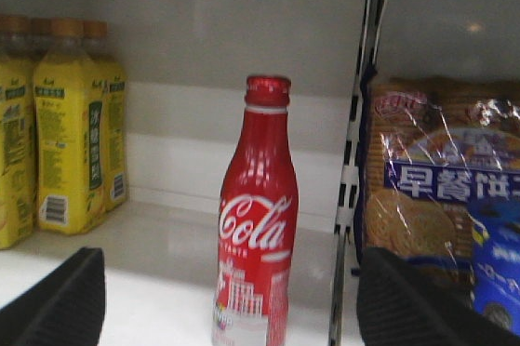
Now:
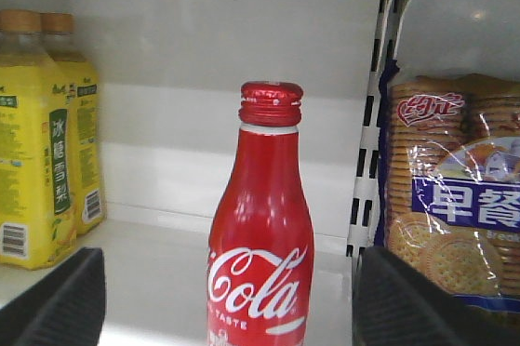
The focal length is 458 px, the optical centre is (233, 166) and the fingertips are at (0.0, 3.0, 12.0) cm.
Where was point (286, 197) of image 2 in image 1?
[277, 160]
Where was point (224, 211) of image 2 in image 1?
[232, 170]
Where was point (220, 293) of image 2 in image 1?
[228, 230]
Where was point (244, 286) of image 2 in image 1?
[245, 224]
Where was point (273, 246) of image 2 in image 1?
[268, 194]
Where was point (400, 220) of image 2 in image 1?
[375, 196]
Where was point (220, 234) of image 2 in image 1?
[229, 187]
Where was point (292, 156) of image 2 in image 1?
[282, 131]
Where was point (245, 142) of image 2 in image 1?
[248, 119]
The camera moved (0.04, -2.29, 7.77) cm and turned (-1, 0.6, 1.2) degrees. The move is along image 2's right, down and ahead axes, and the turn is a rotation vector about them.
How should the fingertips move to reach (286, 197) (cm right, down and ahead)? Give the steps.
In image 1: (277, 160)
Lens distortion: small
With the camera's turn undone = (277, 160) rotated by (1, -0.6, -1.2) degrees = (272, 151)
Shift in y = 151 - 197 = -46 px
Pixels from centre = 151 - 166 = -15 px
Depth = (focal length * move down - pixels from centre * move ahead) / shift = (458 * (-2.29) - (-15) * 7.77) / (-46) = (-1048.82 - (-116.55)) / (-46) = -932.27 / (-46) = 20.3 cm
Right of the camera = (x - centre x) * depth / focal length = (286 - 233) * 20.3 / 458 = 2.3 cm
Down from the camera = (y - centre y) * depth / focal length = (197 - 166) * 20.3 / 458 = 1.4 cm
Offset = (right, down, depth) - fingertips = (2.3, 1.4, 20.3) - (0.0, 3.0, 12.0) = (2.3, -1.6, 8.3) cm
Between the fingers? no
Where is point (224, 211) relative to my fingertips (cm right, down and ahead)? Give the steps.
In image 1: (232, 170)
Lens distortion: small
With the camera's turn undone = (232, 170) rotated by (1, -0.6, -1.2) degrees = (227, 162)
Shift in y = 162 - 211 = -49 px
Pixels from centre = 162 - 166 = -4 px
Depth = (focal length * move down - pixels from centre * move ahead) / shift = (458 * (-2.29) - (-4) * 7.77) / (-49) = (-1048.82 - (-31.08)) / (-49) = -1017.74 / (-49) = 20.8 cm
Right of the camera = (x - centre x) * depth / focal length = (224 - 233) * 20.8 / 458 = -0.4 cm
Down from the camera = (y - centre y) * depth / focal length = (211 - 166) * 20.8 / 458 = 2.0 cm
Offset = (right, down, depth) - fingertips = (-0.4, 2.0, 20.8) - (0.0, 3.0, 12.0) = (-0.4, -1.0, 8.8) cm
Between the fingers? no
